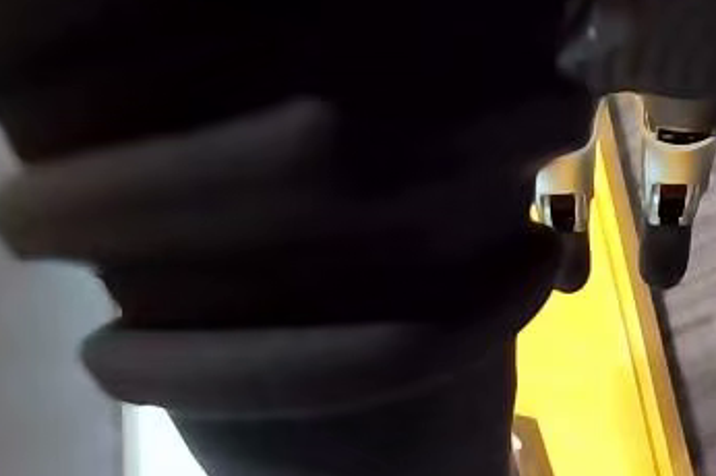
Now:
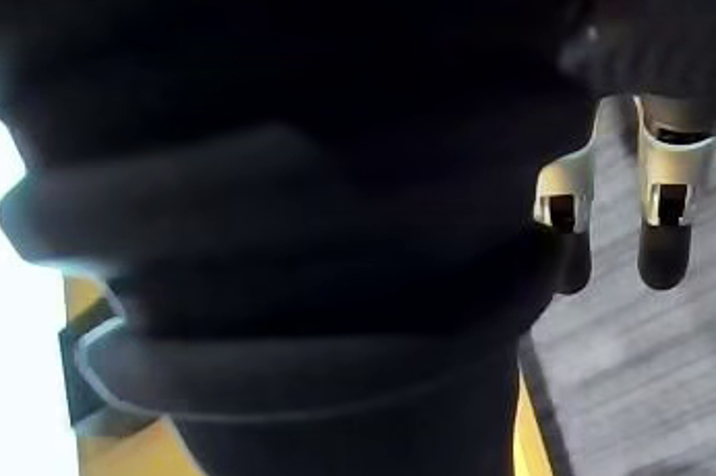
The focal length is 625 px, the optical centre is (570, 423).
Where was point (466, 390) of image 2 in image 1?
on the gripper
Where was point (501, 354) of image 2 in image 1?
on the gripper
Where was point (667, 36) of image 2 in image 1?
on the gripper
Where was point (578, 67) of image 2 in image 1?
on the gripper
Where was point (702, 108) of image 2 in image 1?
on the gripper
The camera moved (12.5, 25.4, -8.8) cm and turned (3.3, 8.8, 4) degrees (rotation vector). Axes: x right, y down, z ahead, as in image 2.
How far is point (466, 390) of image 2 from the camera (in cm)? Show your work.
In image 1: it moves with the camera, so can't triangulate
Depth by eye ≈ 6.2 cm
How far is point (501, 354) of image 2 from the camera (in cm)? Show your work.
In image 1: it moves with the camera, so can't triangulate
Depth by eye ≈ 6.5 cm
